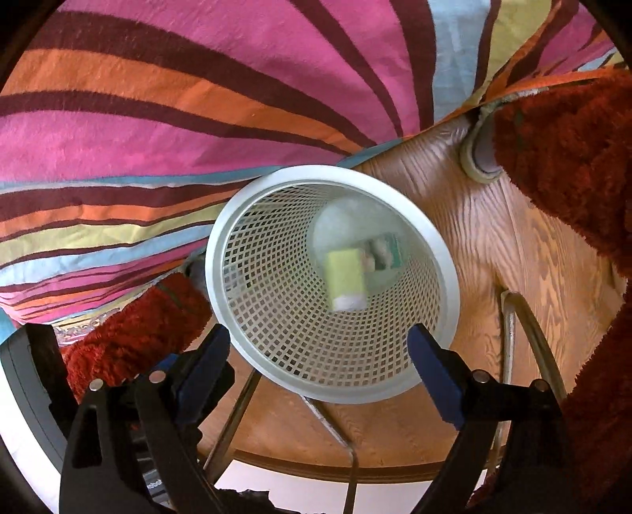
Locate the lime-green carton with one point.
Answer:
(345, 278)
